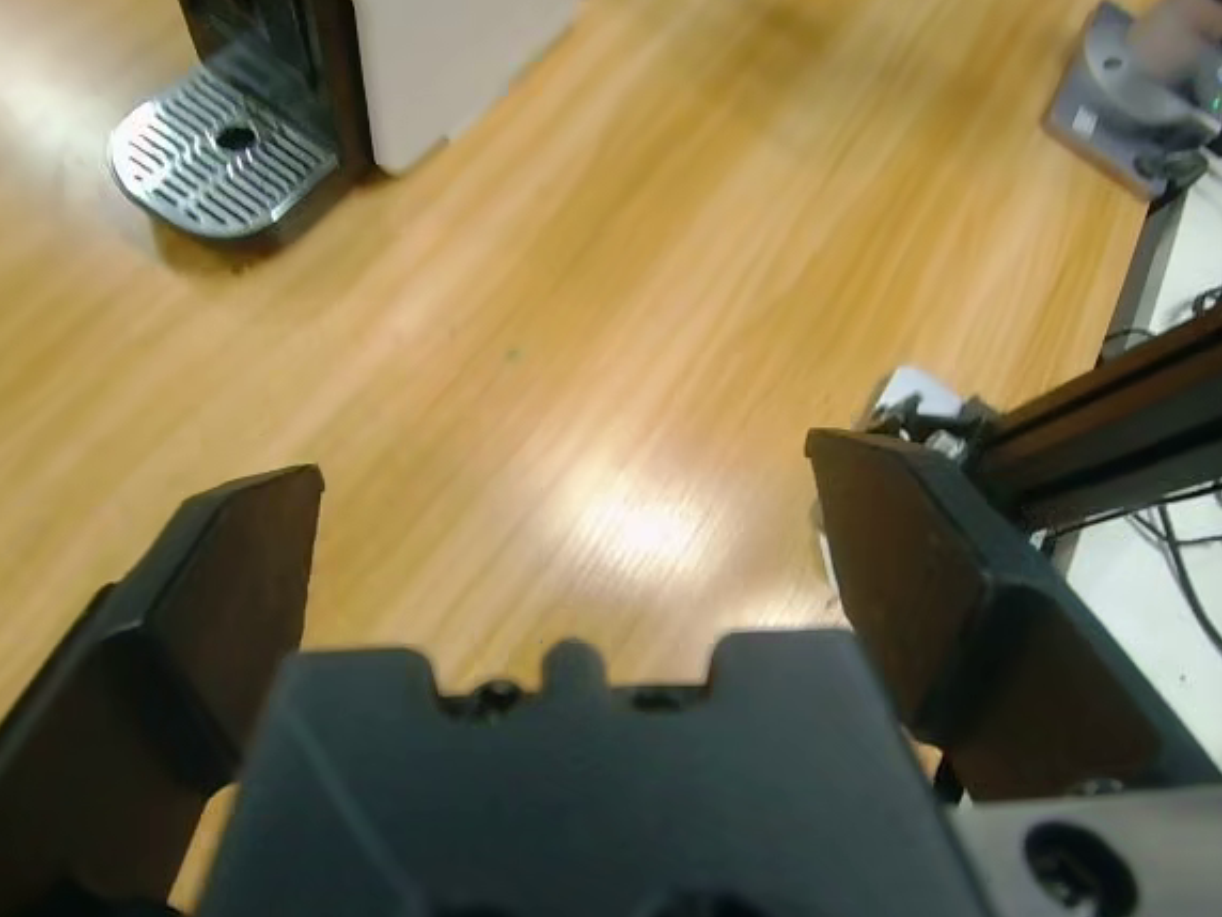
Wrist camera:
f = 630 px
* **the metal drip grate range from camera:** 28.8 centimetres
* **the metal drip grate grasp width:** 8.2 centimetres
